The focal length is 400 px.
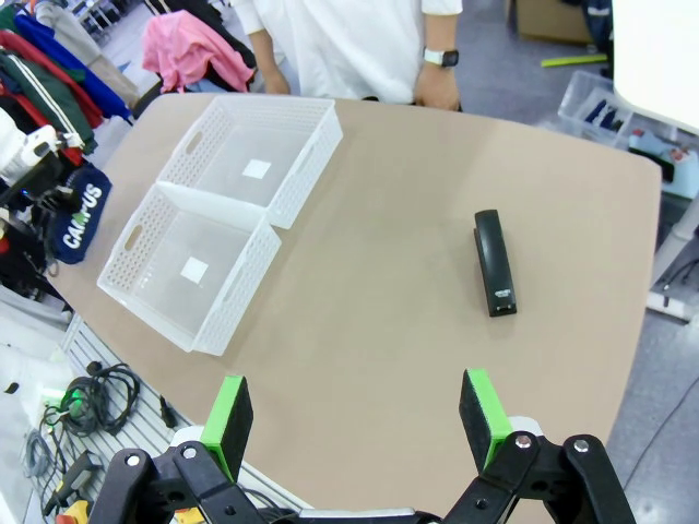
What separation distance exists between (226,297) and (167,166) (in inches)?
12.85

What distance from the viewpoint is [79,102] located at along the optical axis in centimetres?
151.1

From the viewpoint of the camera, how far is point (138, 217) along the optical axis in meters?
0.639

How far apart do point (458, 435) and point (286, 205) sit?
0.383 meters

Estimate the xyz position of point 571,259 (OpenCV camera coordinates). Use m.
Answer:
(0.271, -0.013, 0.433)

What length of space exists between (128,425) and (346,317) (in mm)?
579

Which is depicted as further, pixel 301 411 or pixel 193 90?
pixel 193 90

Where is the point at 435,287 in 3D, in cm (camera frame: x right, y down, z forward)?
(10.5, 2.2, 48.0)

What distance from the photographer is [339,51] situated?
0.685m

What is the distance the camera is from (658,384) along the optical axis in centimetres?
103.1

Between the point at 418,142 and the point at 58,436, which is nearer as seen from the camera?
the point at 418,142

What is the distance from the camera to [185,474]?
8.4 cm

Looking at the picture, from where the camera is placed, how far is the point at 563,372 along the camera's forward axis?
38.6 centimetres

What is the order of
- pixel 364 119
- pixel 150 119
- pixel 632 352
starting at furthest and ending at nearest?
pixel 150 119 → pixel 364 119 → pixel 632 352

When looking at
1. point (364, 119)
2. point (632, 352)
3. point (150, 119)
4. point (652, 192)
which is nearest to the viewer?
point (632, 352)

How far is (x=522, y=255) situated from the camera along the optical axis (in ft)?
1.500

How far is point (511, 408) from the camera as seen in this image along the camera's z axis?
0.390 metres

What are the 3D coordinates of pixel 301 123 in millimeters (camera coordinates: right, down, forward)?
(-83, -254, 653)

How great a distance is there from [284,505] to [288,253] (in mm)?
400

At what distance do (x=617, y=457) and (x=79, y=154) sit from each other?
2.593 m

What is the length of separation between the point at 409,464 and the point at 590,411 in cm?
21.1

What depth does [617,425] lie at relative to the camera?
103.8 centimetres

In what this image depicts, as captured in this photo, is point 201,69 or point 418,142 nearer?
point 418,142
